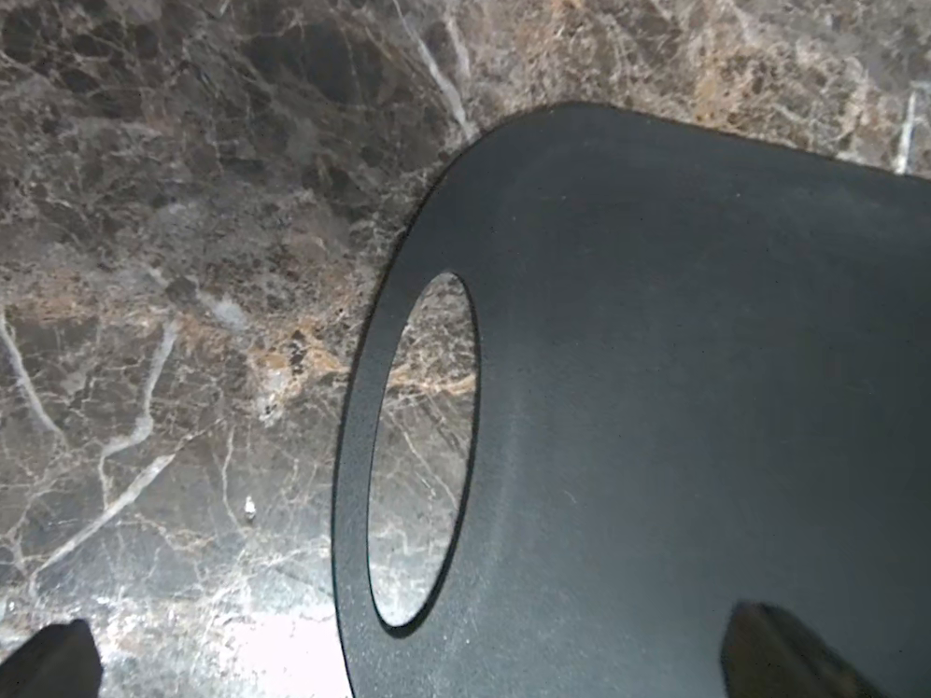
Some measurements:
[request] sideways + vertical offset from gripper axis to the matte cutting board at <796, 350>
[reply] Right: 5.3 inches, down: 0.9 inches
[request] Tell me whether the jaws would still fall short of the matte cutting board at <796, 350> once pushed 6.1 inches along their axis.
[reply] No
